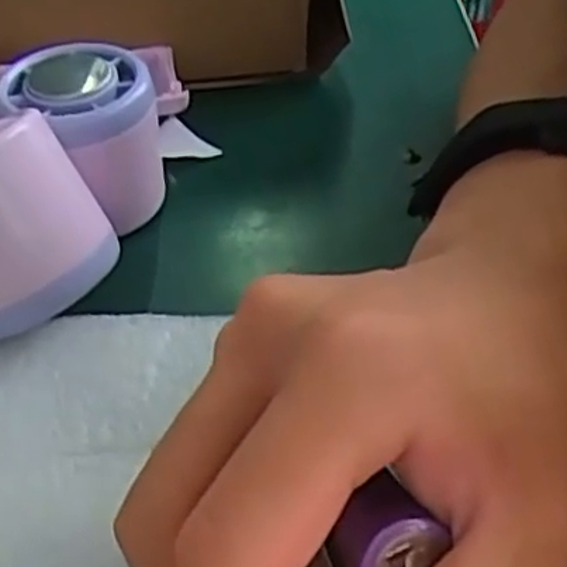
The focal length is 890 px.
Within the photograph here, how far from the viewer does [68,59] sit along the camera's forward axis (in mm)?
314

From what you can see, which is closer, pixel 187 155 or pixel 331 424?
pixel 331 424

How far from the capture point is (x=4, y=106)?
301 millimetres

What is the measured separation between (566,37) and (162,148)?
16.0 cm

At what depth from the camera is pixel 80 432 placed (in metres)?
0.252

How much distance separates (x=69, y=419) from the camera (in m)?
0.254

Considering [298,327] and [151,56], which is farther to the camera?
[151,56]

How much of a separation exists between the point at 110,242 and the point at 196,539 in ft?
0.506

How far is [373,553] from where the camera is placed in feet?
0.536

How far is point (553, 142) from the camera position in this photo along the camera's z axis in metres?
0.249

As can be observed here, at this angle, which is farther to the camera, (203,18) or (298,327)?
(203,18)

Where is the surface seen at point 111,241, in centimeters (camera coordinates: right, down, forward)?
(-5.5, -1.3, 28.2)

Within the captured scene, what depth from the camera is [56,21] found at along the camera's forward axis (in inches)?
14.78

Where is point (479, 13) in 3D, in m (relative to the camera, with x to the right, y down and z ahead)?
(0.387, -0.535, 1.763)

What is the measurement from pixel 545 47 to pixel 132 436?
18.7 centimetres

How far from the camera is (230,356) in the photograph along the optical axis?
0.534 feet

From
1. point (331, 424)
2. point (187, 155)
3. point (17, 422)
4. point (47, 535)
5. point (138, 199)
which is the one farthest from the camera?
point (187, 155)

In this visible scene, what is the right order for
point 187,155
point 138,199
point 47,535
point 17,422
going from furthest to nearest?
1. point 187,155
2. point 138,199
3. point 17,422
4. point 47,535

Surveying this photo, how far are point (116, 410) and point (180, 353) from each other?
0.027 metres

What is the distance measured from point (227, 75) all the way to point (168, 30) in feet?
0.121

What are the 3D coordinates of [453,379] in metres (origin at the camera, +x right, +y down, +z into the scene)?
(0.029, 0.016, 0.157)

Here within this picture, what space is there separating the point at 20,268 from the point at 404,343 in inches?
6.01

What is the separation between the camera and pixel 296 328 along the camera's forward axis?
159mm
